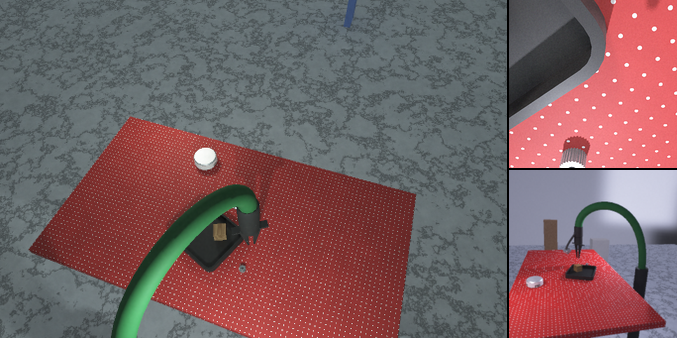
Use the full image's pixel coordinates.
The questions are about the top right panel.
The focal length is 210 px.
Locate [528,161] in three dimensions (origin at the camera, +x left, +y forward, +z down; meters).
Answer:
(0.056, 0.194, 0.067)

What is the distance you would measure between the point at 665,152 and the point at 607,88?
0.085m

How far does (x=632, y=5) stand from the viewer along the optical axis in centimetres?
11.3

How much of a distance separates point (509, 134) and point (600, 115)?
0.074 meters

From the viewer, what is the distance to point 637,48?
0.127 m

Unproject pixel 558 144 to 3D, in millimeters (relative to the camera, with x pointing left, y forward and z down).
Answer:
(28, 180, 50)

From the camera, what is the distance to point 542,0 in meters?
0.113

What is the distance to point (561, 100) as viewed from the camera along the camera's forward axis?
153 millimetres

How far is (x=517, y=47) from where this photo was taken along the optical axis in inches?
5.08

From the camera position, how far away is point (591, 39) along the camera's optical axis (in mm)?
100

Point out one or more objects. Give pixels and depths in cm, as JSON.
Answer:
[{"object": "gear", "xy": [573, 158], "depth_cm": 17.2}]

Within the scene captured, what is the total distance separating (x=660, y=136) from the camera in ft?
0.552

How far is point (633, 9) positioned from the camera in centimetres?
11.4
